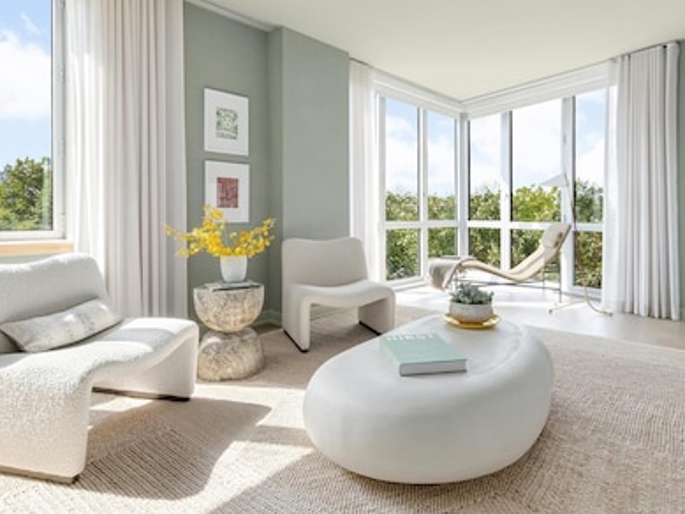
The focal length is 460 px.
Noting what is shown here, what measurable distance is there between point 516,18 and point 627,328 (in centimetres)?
274

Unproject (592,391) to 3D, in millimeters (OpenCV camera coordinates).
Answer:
(1329, 713, 2461)

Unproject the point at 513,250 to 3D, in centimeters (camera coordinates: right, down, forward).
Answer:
(227, -9, 612)

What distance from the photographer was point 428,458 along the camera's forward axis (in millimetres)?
1461

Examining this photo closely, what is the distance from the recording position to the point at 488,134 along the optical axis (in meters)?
6.32

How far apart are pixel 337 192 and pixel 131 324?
2708 mm

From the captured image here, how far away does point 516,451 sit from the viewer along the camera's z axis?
1614 millimetres

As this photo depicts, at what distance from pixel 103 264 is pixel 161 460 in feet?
5.30

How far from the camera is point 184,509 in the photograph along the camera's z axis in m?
1.51

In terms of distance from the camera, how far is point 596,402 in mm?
2319

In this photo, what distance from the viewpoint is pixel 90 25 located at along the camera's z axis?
115 inches

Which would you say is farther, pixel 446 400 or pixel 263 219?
pixel 263 219

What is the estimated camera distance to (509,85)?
18.5 feet

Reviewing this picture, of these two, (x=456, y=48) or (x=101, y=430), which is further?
(x=456, y=48)

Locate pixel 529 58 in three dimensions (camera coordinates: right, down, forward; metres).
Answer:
(1.91, -2.03, 4.68)

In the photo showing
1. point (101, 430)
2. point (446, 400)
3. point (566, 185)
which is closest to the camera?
point (446, 400)

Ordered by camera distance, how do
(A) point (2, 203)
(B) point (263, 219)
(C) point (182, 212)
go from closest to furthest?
(A) point (2, 203)
(C) point (182, 212)
(B) point (263, 219)

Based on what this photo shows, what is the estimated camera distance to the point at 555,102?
5.51 meters

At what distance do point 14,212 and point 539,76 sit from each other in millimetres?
5219

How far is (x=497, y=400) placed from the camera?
1540mm

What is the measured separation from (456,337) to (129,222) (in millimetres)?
2256

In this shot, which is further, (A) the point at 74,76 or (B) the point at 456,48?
(B) the point at 456,48

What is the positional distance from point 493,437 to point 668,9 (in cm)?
385
